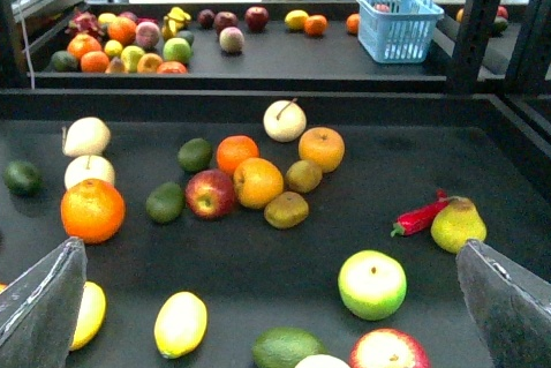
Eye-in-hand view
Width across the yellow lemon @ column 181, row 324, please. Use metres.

0.060 m

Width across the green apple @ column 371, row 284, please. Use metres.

0.081 m

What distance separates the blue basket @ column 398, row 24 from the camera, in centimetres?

131.6 cm

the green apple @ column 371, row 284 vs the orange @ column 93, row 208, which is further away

the orange

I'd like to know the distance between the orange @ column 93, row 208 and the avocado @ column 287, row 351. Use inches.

13.4 in

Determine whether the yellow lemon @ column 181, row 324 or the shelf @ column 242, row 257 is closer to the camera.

the yellow lemon

